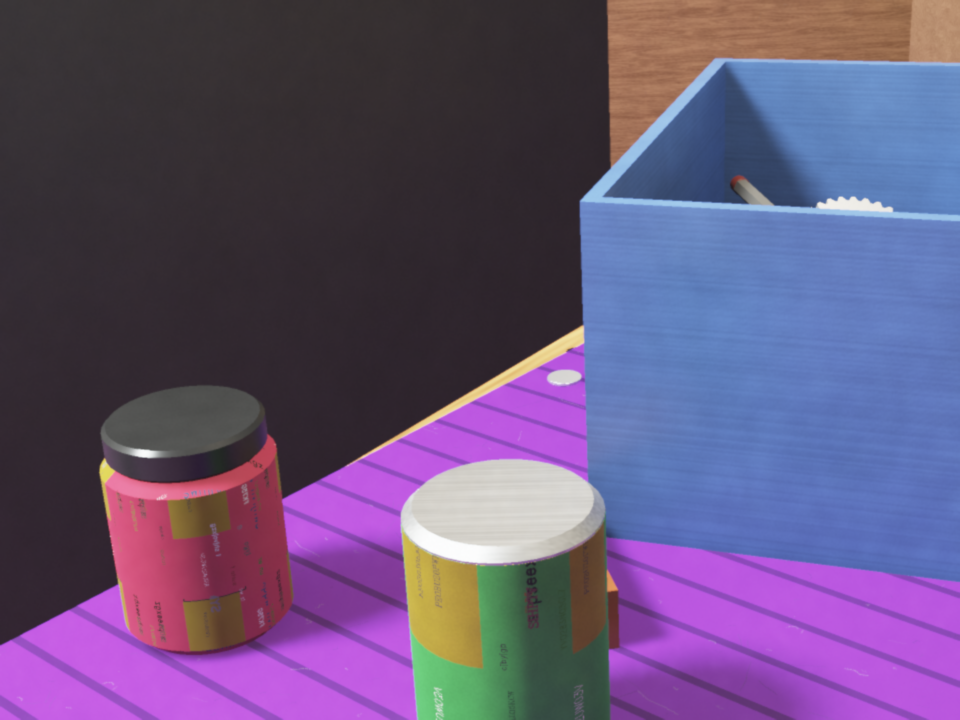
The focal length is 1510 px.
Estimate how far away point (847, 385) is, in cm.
66.5
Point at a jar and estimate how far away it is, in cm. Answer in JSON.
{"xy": [196, 519], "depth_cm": 63.0}
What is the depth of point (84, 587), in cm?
102.9
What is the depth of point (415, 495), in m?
0.553
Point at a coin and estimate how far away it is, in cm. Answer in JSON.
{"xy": [564, 378], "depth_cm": 91.1}
